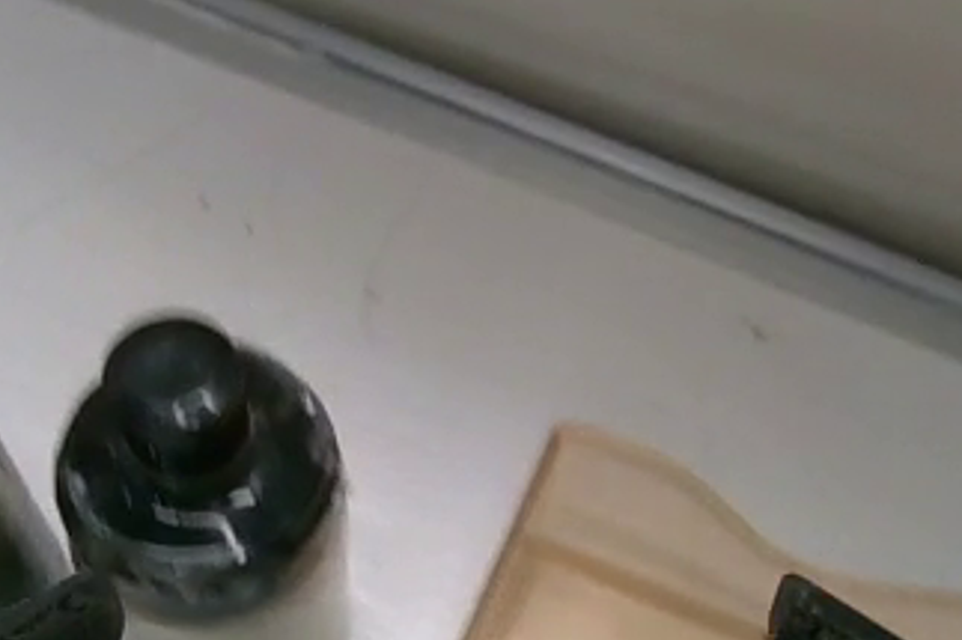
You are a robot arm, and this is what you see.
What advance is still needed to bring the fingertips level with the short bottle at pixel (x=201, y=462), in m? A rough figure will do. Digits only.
0.06
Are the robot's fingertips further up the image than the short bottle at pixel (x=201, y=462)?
no
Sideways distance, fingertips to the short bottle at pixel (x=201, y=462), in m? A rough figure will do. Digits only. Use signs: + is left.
0.05
